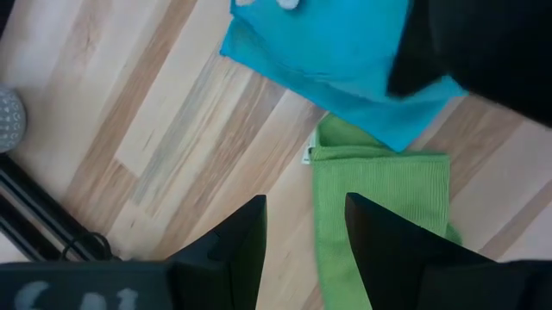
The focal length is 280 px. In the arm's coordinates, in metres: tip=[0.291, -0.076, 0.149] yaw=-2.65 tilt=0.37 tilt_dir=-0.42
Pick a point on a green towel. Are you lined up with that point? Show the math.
Green towel: pixel (401, 179)
Going straight down, the gripper lands at: (328, 170)
Error right in the picture ~ 0.061 m
Error up in the picture ~ -0.007 m
Picture right, in the arm's axes = (cos(yaw), sin(yaw)) = (cos(-2.65), sin(-2.65)) = (-0.882, -0.472)
Picture up, in the arm's axes = (-sin(yaw), cos(yaw)) = (0.472, -0.882)
Move = error right * picture right + error up * picture up = 0.061 * (-0.882, -0.472) + (-0.007) * (0.472, -0.882) = (-0.057, -0.023) m
New position = tip + move = (0.291, -0.076) + (-0.057, -0.023) = (0.234, -0.099) m
Distance to move = sqrt((-0.057)**2 + (-0.023)**2) = 0.061 m
Lined up (within 0.02 m)? 0.061 >= 0.02, so no
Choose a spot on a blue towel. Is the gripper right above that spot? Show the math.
Blue towel: pixel (321, 46)
Going straight down, the gripper lands at: (328, 170)
Error right in the picture ~ -0.008 m
Error up in the picture ~ 0.113 m
Picture right, in the arm's axes = (cos(yaw), sin(yaw)) = (cos(-2.65), sin(-2.65)) = (-0.882, -0.472)
Picture up, in the arm's axes = (-sin(yaw), cos(yaw)) = (0.472, -0.882)
Move = error right * picture right + error up * picture up = -0.008 * (-0.882, -0.472) + 0.113 * (0.472, -0.882) = (0.060, -0.096) m
New position = tip + move = (0.291, -0.076) + (0.060, -0.096) = (0.351, -0.172) m
Distance to move = sqrt(0.060**2 + (-0.096)**2) = 0.113 m
Lined up (within 0.02 m)? 0.113 >= 0.02, so no
